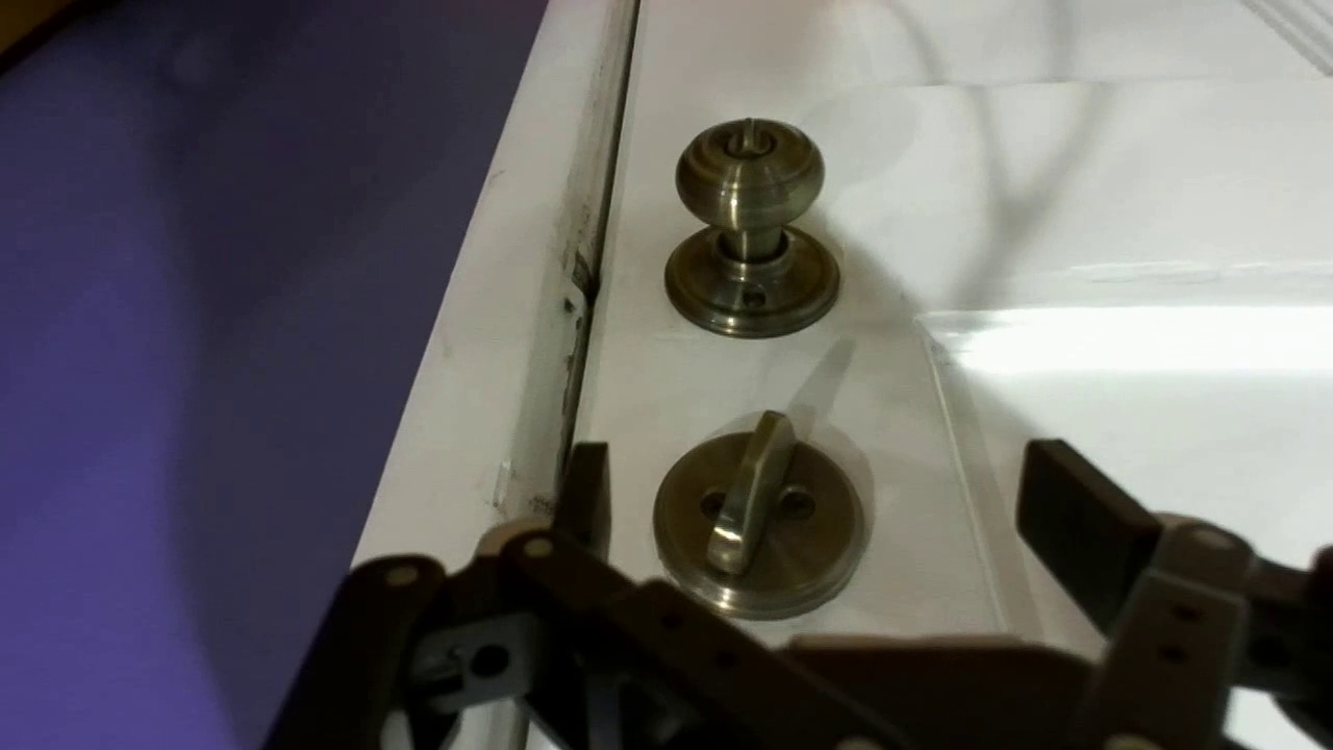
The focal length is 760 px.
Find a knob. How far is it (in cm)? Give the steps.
Position in the image: (750, 193)
Endpoints: (752, 119), (752, 336)
Span in the image = 336 - 119 = 217 px
Actual span: about 7.6 cm
Distance = focal length * actual span / span in the image = 760 * 7.6 / 217 = 26.6 cm
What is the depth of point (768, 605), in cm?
20.6
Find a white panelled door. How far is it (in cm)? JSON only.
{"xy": [1198, 417], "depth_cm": 27.4}
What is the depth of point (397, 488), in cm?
22.2
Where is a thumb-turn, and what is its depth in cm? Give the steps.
Position in the image: (755, 493)
Endpoints: (720, 573), (782, 413)
Span in the image = sqrt((782 - 720)^2 + (573 - 413)^2) = 172 px
Actual span: about 4.9 cm
Distance = focal length * actual span / span in the image = 760 * 4.9 / 172 = 21.7 cm
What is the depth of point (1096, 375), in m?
0.289
